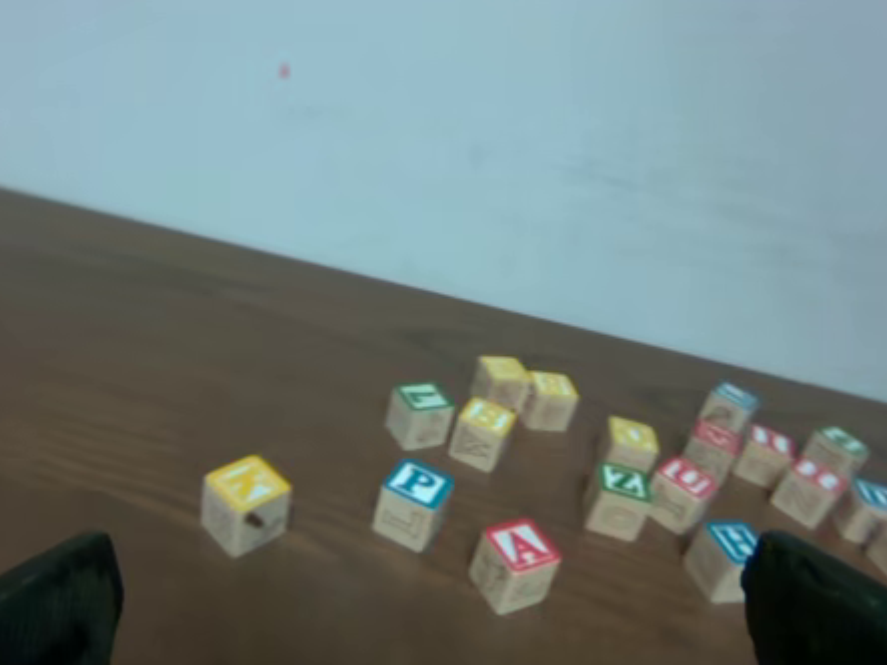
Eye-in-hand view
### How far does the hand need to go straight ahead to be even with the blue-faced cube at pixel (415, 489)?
7.6 inches

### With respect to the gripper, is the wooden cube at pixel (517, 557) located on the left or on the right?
Right

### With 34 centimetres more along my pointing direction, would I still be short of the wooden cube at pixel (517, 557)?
No

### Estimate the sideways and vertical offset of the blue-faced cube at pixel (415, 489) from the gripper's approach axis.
Left by 0.2 inches, then down by 5.6 inches

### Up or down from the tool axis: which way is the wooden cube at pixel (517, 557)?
Down

